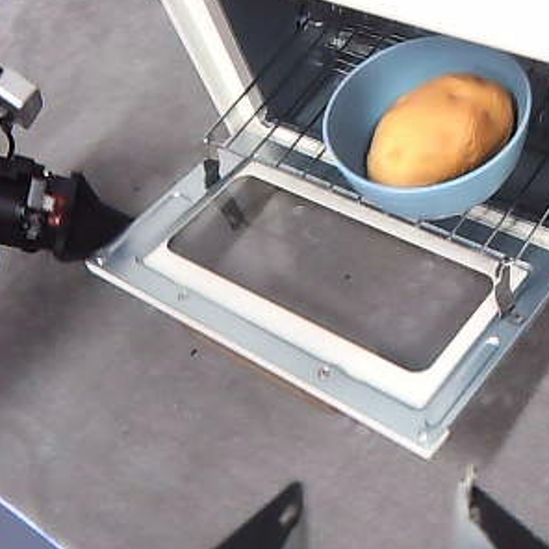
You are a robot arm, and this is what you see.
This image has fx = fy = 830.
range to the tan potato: 0.46 metres
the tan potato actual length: 0.09 metres
